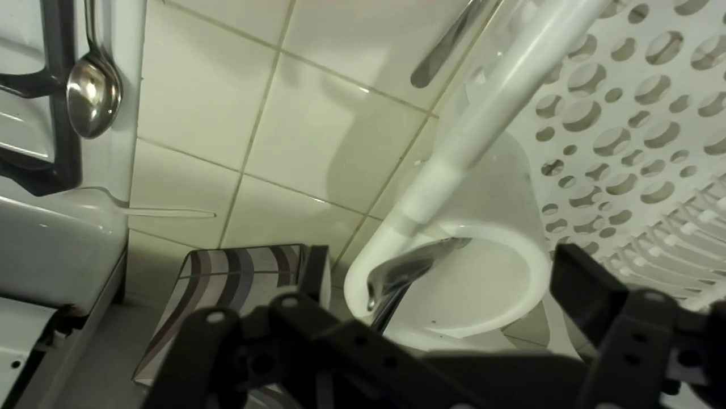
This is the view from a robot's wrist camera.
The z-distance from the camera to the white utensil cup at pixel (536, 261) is 0.243 m.
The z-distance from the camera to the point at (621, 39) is 0.244 m.
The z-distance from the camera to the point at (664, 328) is 0.096 m.
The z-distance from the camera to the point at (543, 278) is 0.251 m.
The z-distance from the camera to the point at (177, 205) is 0.367 m.
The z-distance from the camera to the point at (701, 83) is 0.262 m.
